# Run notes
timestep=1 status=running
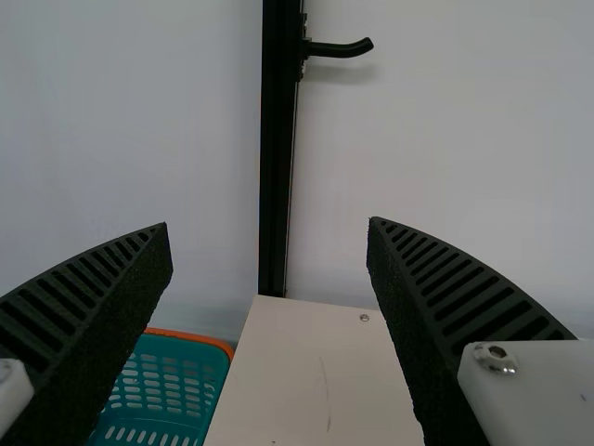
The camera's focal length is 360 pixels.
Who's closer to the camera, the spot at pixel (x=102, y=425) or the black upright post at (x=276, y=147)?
The black upright post at (x=276, y=147)
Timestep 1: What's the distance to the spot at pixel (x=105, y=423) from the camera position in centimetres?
59.5 centimetres
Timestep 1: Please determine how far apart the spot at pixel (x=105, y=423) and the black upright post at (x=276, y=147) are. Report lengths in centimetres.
53.6 centimetres
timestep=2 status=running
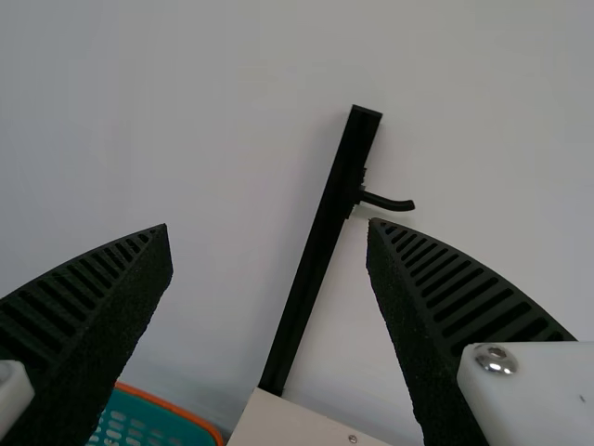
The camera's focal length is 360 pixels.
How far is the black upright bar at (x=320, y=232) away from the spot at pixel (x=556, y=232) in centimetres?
32.1 centimetres
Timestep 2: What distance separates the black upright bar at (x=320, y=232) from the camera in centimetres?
50.3 centimetres
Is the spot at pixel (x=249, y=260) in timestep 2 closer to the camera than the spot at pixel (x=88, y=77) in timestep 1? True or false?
False
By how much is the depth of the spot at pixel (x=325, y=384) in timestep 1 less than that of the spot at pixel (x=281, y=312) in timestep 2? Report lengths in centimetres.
15.7 centimetres
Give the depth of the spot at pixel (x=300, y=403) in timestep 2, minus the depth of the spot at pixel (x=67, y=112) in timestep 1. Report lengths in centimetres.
14.0 centimetres
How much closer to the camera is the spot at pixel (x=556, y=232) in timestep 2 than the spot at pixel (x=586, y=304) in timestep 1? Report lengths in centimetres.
8.9 centimetres
